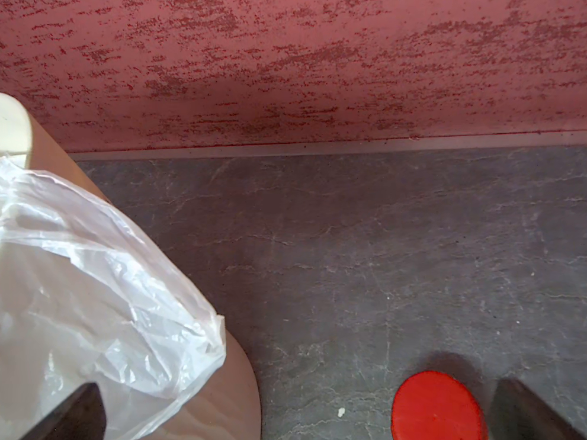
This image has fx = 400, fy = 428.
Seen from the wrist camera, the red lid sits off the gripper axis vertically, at 19.0cm down.
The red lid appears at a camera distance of 29.7cm.
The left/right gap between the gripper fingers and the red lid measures 10.5cm right.
